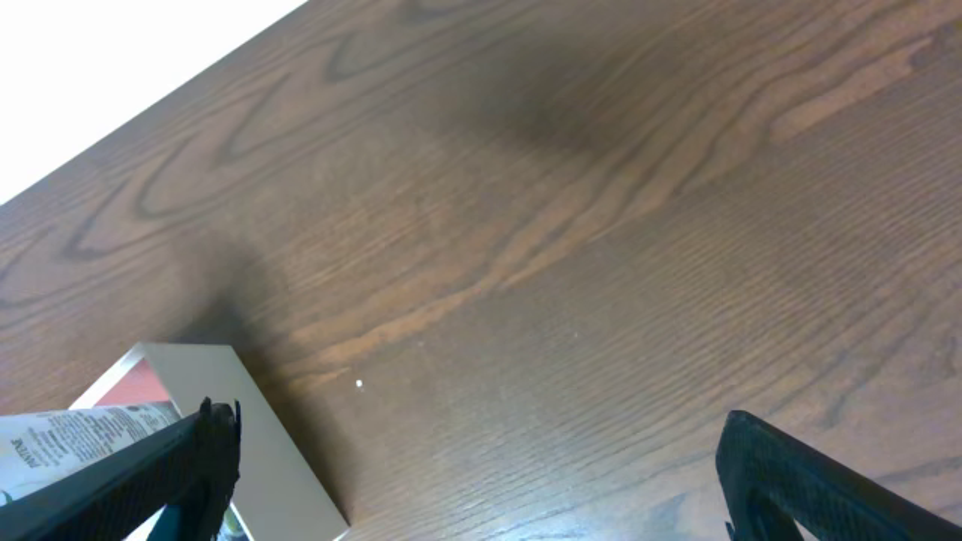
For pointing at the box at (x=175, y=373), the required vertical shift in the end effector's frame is down.
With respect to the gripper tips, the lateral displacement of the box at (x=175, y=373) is 22.0 centimeters to the left.
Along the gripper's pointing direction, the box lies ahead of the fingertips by 21.4 centimeters.
